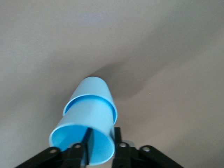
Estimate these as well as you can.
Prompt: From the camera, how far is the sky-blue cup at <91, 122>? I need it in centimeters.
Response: 12.8 centimeters

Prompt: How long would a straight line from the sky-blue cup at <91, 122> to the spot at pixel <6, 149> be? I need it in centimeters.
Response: 29.0 centimeters

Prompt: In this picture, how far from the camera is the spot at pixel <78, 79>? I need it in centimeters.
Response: 24.5 centimeters

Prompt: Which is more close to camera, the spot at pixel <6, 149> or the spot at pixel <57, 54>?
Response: The spot at pixel <57, 54>

